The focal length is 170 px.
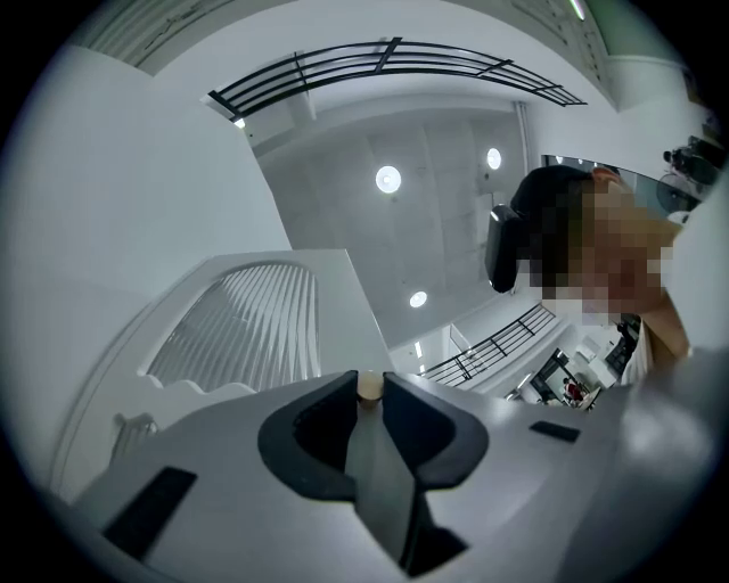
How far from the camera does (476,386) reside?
3.444m

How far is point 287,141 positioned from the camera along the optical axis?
2153mm

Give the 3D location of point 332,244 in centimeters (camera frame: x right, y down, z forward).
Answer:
(-88.9, -121.9, 446.8)

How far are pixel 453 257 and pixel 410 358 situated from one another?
13.696 feet

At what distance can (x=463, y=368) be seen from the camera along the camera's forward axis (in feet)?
14.955

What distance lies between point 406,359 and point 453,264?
13.276 feet

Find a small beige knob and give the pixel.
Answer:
[367,388]

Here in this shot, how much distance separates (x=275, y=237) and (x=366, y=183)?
324.1 centimetres

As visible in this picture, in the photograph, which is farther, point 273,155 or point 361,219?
point 361,219

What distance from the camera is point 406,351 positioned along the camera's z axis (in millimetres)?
6314

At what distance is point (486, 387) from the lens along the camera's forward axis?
10.954 feet

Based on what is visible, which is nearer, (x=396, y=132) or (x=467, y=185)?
(x=396, y=132)

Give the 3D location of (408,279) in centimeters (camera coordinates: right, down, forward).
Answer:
(135.6, -32.6, 534.4)

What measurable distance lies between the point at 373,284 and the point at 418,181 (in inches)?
123.92

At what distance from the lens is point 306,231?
4.184 metres

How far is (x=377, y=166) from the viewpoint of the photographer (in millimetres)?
3585

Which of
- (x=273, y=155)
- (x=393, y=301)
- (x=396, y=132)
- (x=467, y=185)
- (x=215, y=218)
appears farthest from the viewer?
(x=393, y=301)

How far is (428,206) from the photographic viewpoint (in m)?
4.246
